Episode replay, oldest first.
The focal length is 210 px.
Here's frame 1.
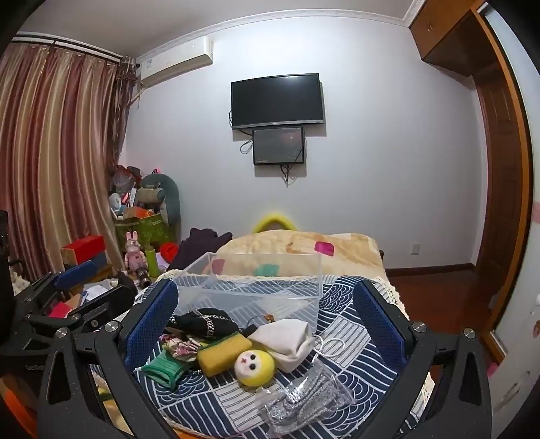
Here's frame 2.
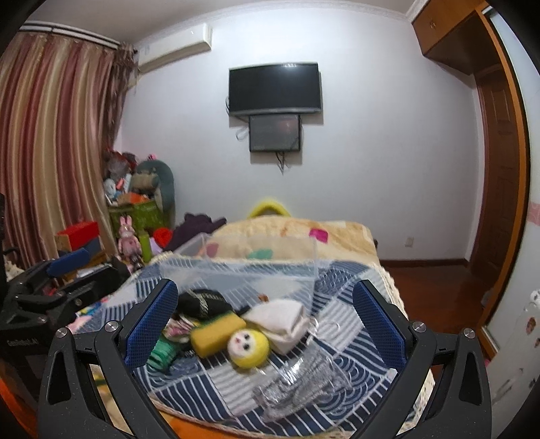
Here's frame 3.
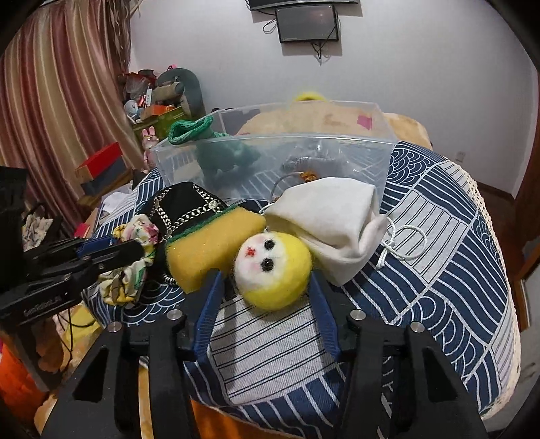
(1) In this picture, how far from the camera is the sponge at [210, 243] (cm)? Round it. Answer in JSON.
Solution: {"value_cm": 12}
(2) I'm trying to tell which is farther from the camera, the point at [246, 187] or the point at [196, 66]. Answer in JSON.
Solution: {"value": "point at [196, 66]"}
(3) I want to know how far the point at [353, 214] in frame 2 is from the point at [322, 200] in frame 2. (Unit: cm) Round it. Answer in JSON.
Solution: {"value_cm": 29}
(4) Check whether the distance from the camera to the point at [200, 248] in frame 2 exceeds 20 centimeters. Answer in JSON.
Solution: {"value": true}
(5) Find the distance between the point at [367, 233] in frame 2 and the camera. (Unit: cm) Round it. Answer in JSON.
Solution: {"value_cm": 90}
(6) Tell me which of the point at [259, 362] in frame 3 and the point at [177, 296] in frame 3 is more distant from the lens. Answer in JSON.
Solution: {"value": "point at [177, 296] in frame 3"}
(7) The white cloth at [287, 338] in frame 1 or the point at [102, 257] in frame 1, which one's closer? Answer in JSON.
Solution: {"value": "white cloth at [287, 338] in frame 1"}
